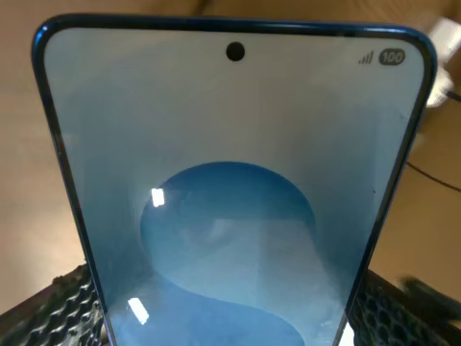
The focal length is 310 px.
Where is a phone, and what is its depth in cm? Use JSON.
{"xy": [233, 123], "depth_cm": 6.9}
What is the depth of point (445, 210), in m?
0.708
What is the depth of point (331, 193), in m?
0.078
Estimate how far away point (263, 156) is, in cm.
7.4
